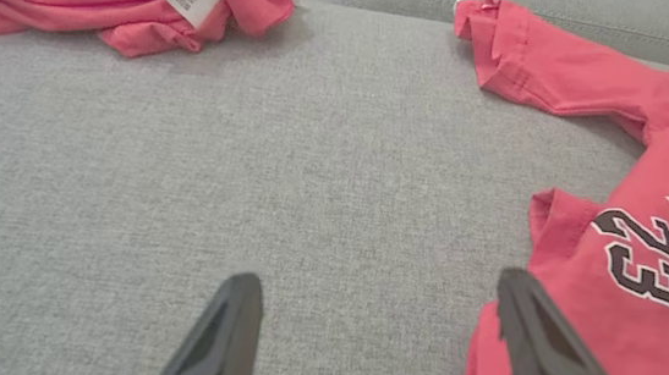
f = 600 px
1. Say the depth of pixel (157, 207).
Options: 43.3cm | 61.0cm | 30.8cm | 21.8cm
21.8cm
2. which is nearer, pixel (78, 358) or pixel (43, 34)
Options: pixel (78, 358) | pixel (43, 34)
pixel (78, 358)
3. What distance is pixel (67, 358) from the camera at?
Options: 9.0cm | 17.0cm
17.0cm
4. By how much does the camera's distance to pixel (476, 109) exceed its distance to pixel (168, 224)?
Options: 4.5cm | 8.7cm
8.7cm
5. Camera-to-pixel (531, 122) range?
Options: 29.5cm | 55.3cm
29.5cm
